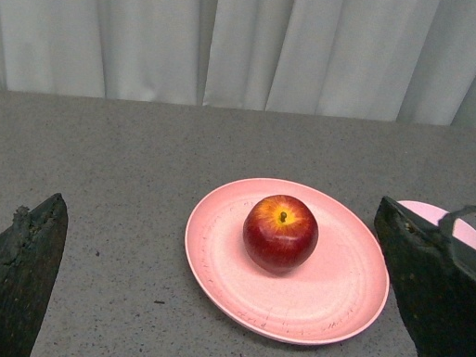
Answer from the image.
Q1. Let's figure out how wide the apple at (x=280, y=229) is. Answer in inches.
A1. about 3.2 in

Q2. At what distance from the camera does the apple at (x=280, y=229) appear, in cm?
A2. about 38.4 cm

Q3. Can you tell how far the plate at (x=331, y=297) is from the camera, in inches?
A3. about 15.4 in

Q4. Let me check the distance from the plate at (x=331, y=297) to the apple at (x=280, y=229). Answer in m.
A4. about 0.094 m

